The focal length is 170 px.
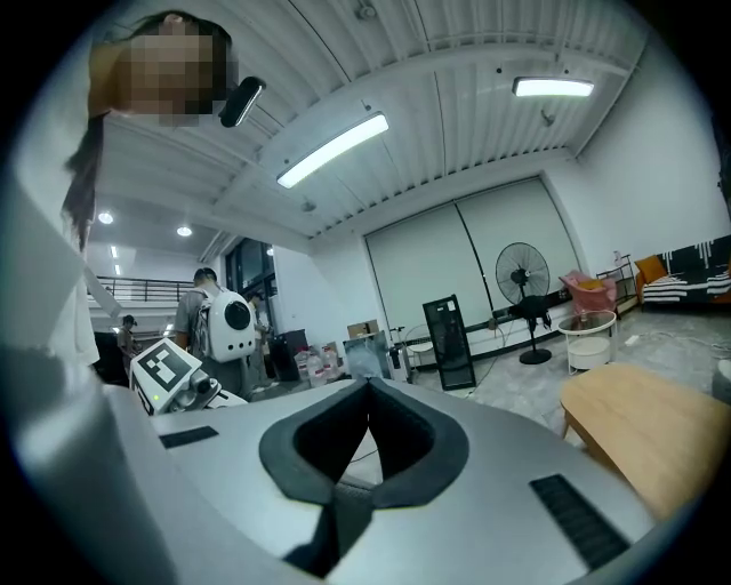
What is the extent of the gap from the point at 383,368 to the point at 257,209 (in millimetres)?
3043

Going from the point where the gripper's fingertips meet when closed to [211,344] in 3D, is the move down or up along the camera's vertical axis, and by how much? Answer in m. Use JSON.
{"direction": "down", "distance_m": 0.226}

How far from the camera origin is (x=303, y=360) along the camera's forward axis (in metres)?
2.726

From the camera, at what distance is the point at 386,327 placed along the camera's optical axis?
3.060m

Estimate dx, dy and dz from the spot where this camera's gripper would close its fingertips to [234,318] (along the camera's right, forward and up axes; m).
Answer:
(-0.769, 0.734, -0.085)

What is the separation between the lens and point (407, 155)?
198.7 centimetres

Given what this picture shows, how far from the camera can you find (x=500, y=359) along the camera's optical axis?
2.009 metres

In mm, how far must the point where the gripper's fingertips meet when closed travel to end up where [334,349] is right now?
3359

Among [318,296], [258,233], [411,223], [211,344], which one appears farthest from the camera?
[318,296]

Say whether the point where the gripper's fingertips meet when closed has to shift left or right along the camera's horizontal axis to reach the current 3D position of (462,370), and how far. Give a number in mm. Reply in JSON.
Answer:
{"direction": "right", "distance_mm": 1064}

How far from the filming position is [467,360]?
1.691m

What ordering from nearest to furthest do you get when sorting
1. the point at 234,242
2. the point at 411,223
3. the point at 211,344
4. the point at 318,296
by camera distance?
the point at 211,344 < the point at 411,223 < the point at 318,296 < the point at 234,242

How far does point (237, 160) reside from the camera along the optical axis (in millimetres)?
1327

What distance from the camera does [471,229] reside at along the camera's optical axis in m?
2.588

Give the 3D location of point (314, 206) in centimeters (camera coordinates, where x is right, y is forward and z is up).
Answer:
(-69.9, 201.3, 113.7)

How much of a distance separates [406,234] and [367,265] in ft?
3.030

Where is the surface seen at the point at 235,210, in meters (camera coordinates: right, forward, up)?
(-1.926, 1.973, 1.212)

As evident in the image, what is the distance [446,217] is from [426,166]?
3.106ft

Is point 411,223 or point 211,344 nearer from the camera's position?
point 211,344

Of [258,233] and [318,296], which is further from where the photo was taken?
[318,296]

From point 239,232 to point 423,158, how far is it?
2.945 metres

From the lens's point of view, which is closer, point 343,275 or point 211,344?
point 211,344

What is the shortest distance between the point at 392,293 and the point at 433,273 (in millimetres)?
809

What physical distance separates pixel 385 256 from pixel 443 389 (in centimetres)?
237.9

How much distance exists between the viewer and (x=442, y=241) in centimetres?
278.1

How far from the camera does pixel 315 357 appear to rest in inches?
105.58

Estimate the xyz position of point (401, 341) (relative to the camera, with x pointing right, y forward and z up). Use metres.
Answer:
(0.567, 2.900, -0.814)
